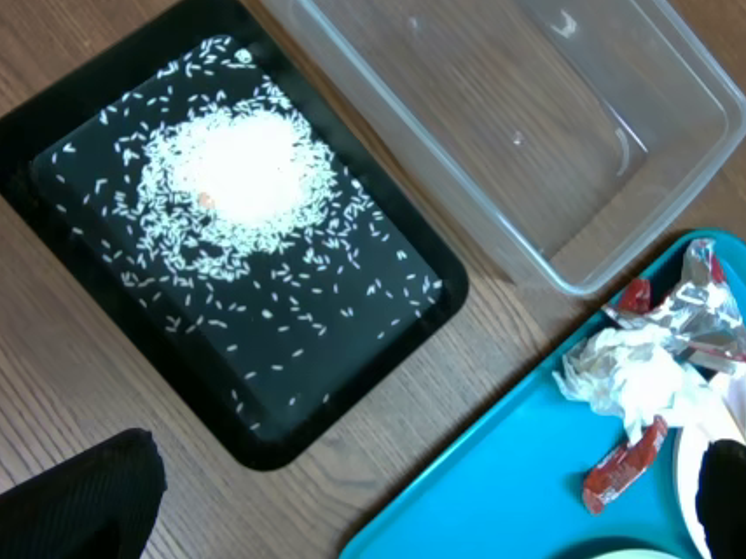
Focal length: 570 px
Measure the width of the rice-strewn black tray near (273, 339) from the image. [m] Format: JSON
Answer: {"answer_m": 0.274}
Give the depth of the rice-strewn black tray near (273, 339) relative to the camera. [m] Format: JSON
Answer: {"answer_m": 0.387}
